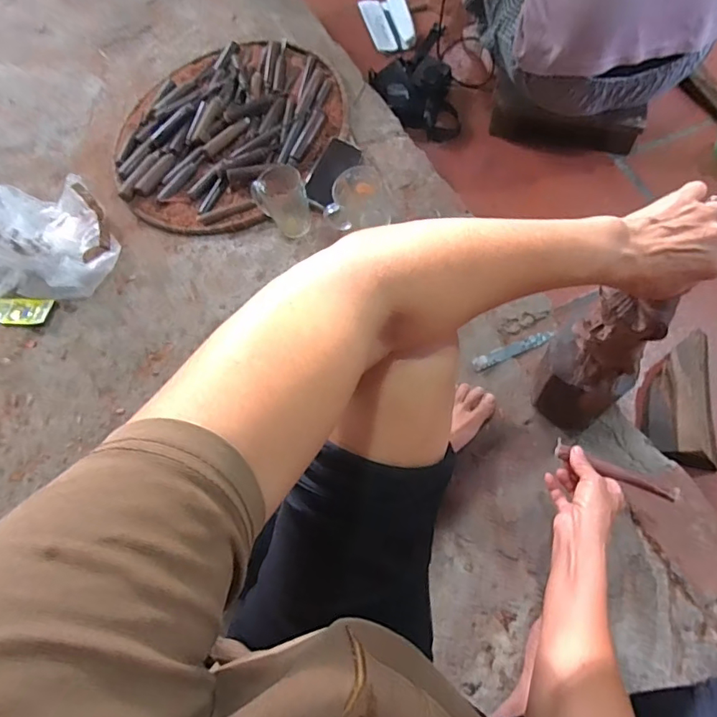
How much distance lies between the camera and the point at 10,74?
3.830 ft

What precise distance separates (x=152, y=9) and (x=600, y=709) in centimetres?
160.7

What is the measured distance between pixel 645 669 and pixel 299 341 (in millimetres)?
641

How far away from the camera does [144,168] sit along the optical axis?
99.9 centimetres

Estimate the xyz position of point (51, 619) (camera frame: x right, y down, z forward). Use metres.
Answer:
(-0.076, 0.065, 0.122)

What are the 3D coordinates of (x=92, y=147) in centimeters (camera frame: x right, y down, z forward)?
(-57.7, -45.7, 106.6)

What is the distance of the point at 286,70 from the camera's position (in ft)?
3.366

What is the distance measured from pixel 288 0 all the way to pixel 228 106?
293 mm

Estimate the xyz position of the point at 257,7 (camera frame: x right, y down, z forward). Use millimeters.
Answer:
(-229, -801, 1117)

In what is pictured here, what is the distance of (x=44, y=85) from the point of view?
1.155 m

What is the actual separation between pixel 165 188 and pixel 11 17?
828 millimetres

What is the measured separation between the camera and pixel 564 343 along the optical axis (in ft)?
2.031

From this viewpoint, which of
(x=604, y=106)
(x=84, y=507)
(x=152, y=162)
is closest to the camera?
(x=84, y=507)

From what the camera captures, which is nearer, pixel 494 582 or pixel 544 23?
pixel 494 582

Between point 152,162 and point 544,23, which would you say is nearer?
point 544,23

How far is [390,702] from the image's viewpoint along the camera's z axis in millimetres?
226

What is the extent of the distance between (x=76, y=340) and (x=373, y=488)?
0.757 m

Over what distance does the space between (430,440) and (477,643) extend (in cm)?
43.0

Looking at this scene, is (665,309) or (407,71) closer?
(665,309)

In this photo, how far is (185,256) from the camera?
0.927 meters

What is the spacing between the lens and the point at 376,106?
97.6cm

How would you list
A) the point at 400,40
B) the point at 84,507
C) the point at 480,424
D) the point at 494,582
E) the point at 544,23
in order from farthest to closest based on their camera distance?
the point at 400,40 → the point at 544,23 → the point at 480,424 → the point at 494,582 → the point at 84,507

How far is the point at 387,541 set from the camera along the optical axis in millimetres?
338
